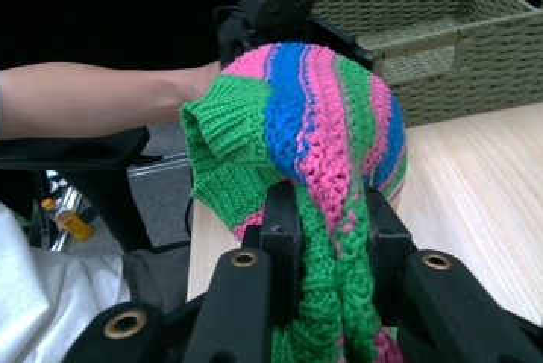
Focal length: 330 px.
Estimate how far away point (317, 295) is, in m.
0.080
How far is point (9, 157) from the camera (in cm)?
44.5
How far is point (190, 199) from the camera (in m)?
1.311
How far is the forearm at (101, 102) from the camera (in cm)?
38.6
